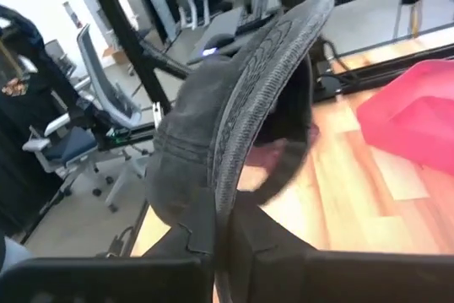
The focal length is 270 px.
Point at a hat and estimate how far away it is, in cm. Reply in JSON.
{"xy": [241, 106], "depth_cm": 9.3}
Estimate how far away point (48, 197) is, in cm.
248.3
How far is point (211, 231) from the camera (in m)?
0.069
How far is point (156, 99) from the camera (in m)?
0.724
